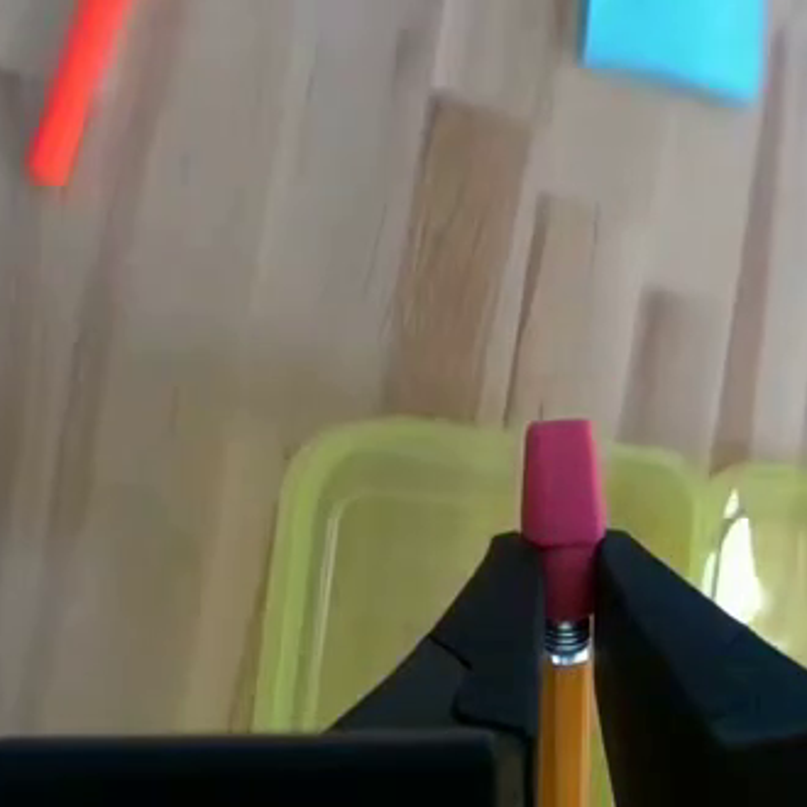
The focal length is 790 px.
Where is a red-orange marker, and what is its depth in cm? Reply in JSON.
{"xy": [59, 121], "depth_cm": 20.8}
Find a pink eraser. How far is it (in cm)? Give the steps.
Pixel: (563, 500)
Endpoints: (522, 520), (605, 520)
Size in pixels = 605 - 522 = 83 px
Actual size ≈ 1.1 cm
Distance from the camera = focal length · actual size / size in pixels = 790 · 1.1 / 83 = 10.5 cm
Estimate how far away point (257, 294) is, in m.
0.235
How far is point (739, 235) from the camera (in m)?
0.307
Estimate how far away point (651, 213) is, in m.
0.290
